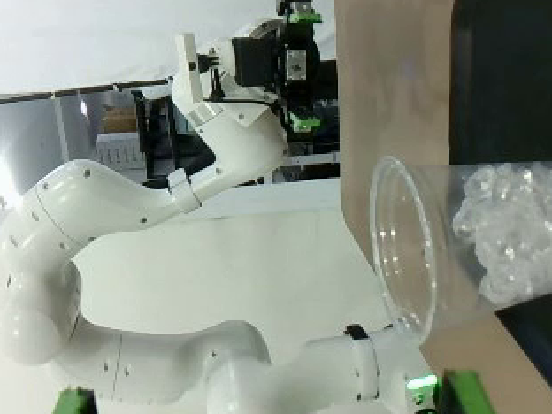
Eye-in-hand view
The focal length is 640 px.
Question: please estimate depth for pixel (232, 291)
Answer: about 1.97 metres

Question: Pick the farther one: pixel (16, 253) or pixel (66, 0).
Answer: pixel (66, 0)

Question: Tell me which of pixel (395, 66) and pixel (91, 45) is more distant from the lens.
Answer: pixel (91, 45)

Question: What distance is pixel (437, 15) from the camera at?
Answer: about 0.57 metres

